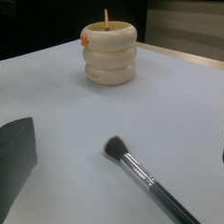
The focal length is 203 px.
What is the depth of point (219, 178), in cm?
20.5
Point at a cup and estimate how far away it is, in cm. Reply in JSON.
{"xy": [109, 52], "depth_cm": 34.7}
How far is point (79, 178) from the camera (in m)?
0.216
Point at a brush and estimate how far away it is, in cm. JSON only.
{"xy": [147, 179], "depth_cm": 19.6}
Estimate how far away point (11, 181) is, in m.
0.070
